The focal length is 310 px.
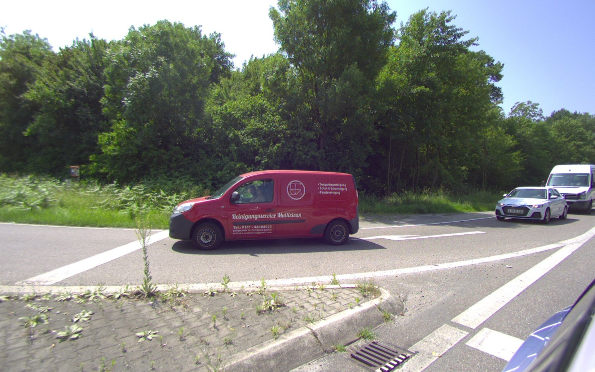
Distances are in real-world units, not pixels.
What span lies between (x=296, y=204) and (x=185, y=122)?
11.7 meters

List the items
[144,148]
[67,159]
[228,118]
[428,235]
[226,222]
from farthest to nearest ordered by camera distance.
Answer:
[67,159], [228,118], [144,148], [428,235], [226,222]

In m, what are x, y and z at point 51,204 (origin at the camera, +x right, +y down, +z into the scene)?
(-9.86, 0.86, 12.55)

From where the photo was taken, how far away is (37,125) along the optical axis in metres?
19.1

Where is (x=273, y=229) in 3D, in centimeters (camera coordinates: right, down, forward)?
(-46, 104, 705)

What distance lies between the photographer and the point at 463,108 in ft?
95.2

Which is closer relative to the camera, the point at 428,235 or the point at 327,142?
the point at 428,235

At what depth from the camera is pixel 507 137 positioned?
1581 inches

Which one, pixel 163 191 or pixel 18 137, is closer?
pixel 163 191

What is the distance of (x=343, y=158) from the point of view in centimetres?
1777

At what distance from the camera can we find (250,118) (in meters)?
17.1

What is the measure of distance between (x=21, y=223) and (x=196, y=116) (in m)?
8.94

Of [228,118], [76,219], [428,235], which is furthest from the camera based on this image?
[228,118]

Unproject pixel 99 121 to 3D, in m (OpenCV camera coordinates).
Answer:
(-12.42, -3.73, 19.75)

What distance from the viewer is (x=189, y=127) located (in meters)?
16.1

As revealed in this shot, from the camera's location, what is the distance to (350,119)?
16681 millimetres

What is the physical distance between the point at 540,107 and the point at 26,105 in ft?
298

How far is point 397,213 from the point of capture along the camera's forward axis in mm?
14853

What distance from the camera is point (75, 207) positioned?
11.0 meters

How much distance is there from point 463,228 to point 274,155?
883 centimetres

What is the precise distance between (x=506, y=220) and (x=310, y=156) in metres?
8.86

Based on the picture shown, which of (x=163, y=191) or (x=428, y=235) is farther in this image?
(x=163, y=191)

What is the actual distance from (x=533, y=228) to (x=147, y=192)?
1438 centimetres
